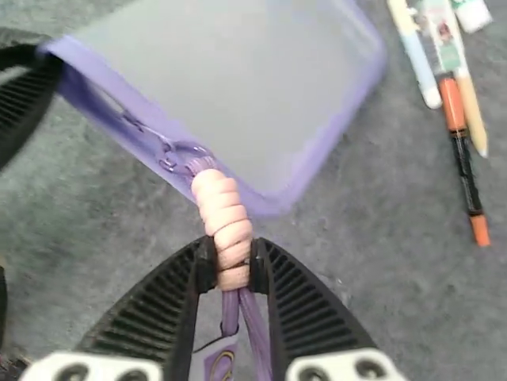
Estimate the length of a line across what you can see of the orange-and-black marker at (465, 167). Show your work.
True span ≈ 13.9 cm
Edge pixels: (447, 78), (482, 245)
Apparent span = √((482 - 447)² + (245 - 78)²) = 171 px
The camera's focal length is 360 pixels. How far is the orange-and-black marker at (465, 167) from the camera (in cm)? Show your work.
Distance = focal length · true span / apparent span = 360 · 13.9 / 171 = 29.3 cm
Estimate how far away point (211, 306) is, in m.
0.287
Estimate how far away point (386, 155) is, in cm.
29.5
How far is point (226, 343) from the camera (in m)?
0.130
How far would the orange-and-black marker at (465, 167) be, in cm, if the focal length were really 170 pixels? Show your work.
Distance = focal length · true span / apparent span = 170 · 13.9 / 171 = 13.8 cm
